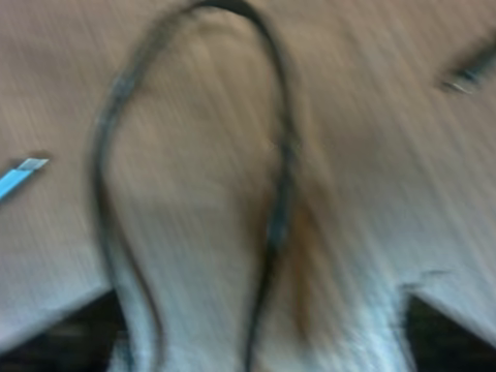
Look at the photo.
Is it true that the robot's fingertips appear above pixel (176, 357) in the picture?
Yes.
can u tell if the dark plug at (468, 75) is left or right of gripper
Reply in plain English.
Hmm, right.
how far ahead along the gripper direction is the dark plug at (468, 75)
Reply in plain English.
Approx. 9 cm.
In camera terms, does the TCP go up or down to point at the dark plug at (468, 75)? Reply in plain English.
Head up to aim at the dark plug at (468, 75).
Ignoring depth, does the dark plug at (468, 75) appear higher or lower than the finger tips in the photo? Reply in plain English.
In the photo, the dark plug at (468, 75) appears higher than the finger tips.
